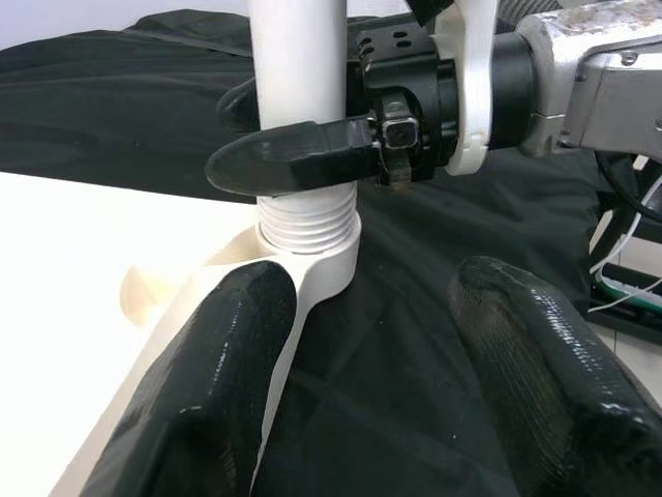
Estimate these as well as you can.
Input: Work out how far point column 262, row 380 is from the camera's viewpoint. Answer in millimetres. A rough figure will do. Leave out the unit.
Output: 74
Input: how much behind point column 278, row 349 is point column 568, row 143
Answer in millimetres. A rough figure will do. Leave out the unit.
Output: 80
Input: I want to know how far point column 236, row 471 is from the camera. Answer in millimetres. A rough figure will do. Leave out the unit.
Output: 63
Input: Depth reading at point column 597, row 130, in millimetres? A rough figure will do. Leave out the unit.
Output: 161
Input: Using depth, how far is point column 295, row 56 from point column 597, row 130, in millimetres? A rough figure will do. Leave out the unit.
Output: 118
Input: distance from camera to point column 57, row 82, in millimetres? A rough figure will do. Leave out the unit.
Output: 446
